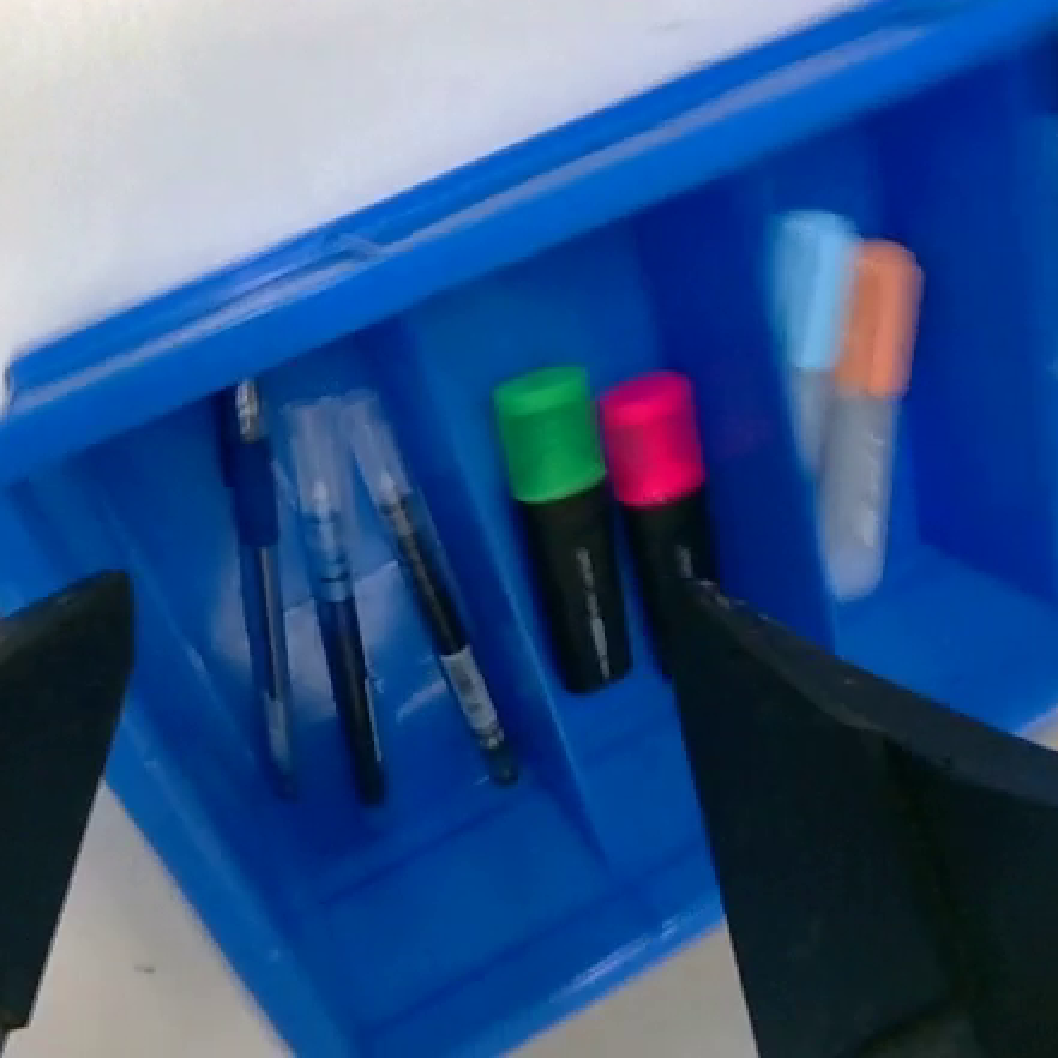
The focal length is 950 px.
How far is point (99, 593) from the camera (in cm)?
13.7
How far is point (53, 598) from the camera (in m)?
0.129
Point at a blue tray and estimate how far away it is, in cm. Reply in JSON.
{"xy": [437, 924], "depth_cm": 26.4}
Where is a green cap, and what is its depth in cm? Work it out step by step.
Location: (548, 433)
Edges: (537, 370), (559, 497)
Apparent size = sqrt((559 - 537)**2 + (497 - 370)**2) = 129 px
True size ~ 3.6 cm
Depth = focal length * true size / apparent size = 950 * 3.6 / 129 = 26.5 cm
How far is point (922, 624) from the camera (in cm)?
30.6
